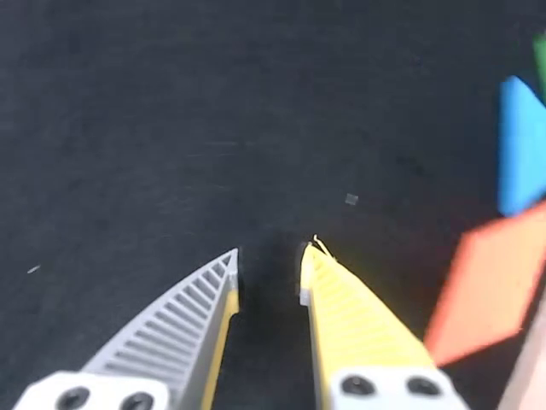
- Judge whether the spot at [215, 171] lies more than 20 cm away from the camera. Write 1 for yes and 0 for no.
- 0
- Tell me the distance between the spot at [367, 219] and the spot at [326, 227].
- ~1.5 cm
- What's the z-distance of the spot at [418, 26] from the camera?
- ~14.0 cm
